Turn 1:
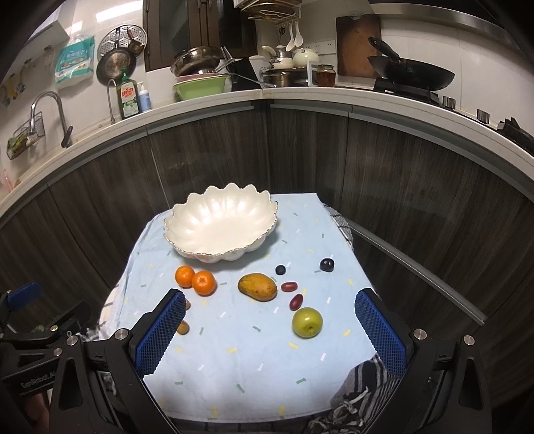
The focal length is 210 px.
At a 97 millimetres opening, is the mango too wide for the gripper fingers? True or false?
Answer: false
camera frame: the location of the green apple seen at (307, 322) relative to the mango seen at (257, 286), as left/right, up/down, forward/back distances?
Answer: right by 78 millimetres / down by 39 millimetres / back by 70 millimetres
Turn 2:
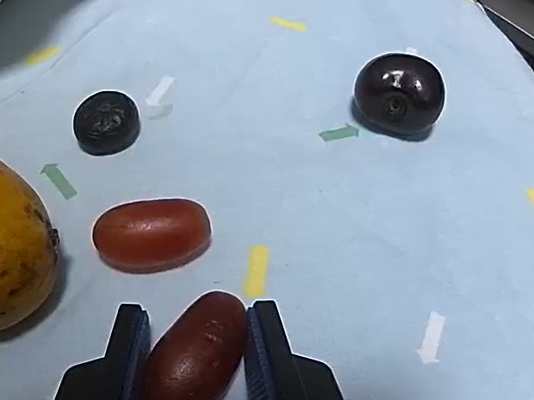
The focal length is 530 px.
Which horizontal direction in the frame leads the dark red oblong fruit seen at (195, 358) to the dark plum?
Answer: right
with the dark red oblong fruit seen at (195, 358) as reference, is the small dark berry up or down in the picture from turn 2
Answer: up
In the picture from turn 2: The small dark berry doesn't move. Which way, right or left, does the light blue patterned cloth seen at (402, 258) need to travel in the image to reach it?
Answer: left
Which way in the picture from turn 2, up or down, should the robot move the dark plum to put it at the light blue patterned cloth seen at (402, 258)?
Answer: down
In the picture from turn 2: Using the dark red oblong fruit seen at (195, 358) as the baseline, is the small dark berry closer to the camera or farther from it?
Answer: farther
